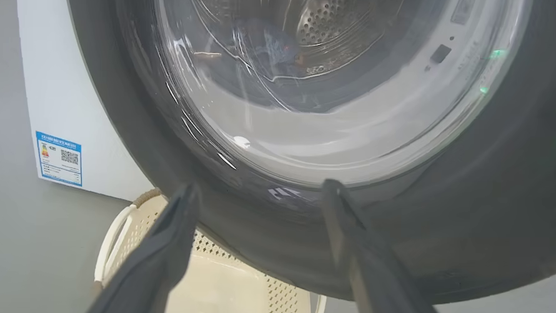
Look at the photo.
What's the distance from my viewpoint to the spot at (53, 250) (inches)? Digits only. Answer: 17.7
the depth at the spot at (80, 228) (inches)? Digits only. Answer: 19.1
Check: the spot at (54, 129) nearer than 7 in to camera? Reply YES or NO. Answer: NO
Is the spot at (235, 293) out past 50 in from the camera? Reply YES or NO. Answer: NO
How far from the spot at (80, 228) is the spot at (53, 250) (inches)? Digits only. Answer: 1.9
